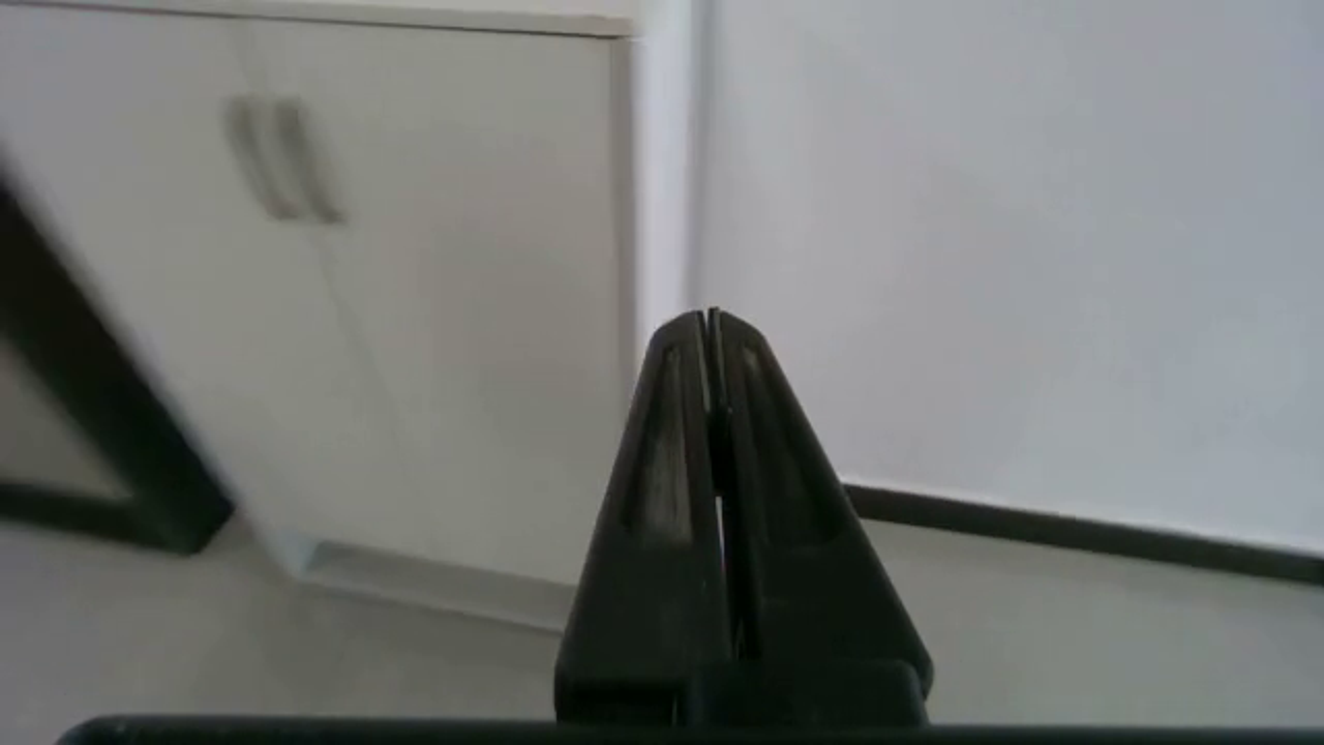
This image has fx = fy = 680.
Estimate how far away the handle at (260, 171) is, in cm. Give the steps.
Physical size ≈ 10.8 cm
Endpoints: (233, 98), (278, 218)
Size in the image = √((278 − 233)² + (218 − 98)²) = 128 px
Distance = focal length × physical size ÷ size in the image = 680 × 10.8 ÷ 128 = 57.4 cm
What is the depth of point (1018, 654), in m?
0.935
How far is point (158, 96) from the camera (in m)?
0.560
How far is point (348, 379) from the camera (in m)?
0.780
